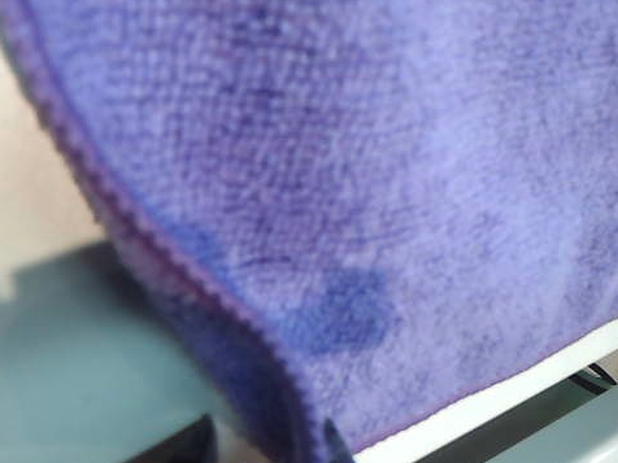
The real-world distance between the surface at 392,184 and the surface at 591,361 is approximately 13 cm.
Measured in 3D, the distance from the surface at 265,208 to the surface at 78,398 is 4 cm.
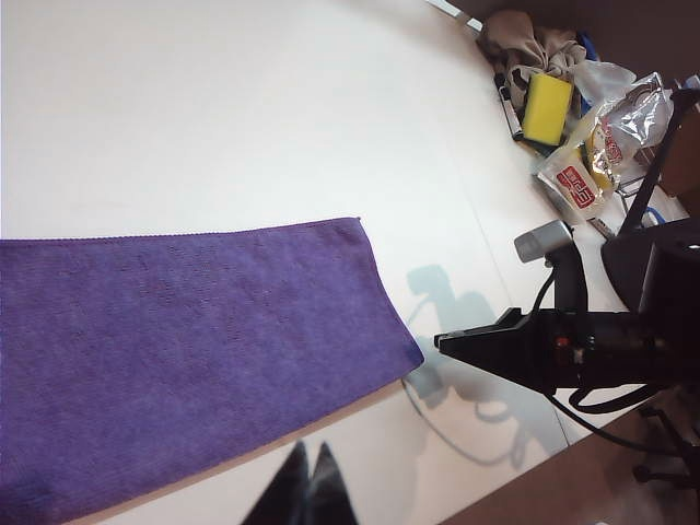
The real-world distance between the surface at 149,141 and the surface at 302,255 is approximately 14 cm.
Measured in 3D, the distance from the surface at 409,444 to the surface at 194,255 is 23 cm.
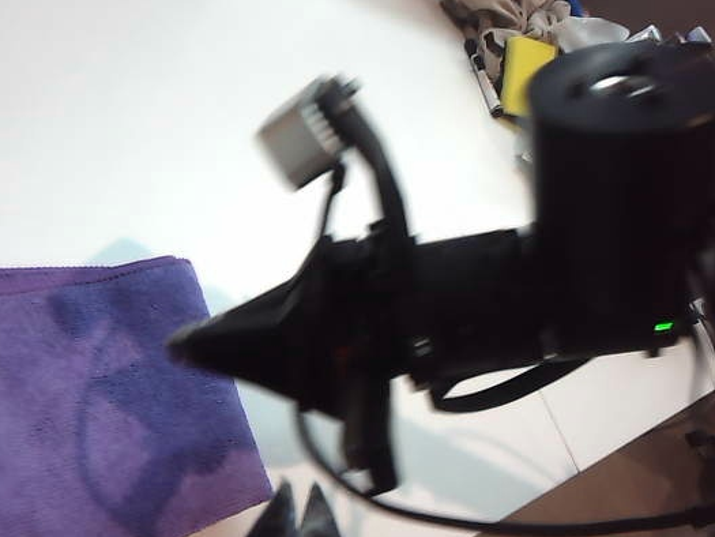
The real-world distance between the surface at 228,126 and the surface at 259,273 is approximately 13 cm.
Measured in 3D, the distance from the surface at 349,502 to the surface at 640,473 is 204 cm.
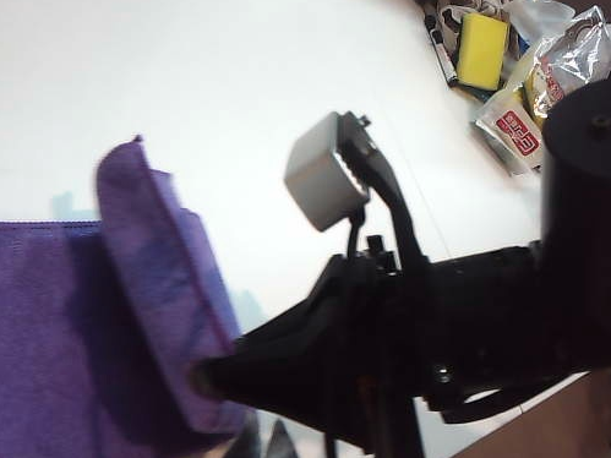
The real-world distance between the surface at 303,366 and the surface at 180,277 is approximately 8 cm.
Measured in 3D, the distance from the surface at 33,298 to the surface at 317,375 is 17 cm.
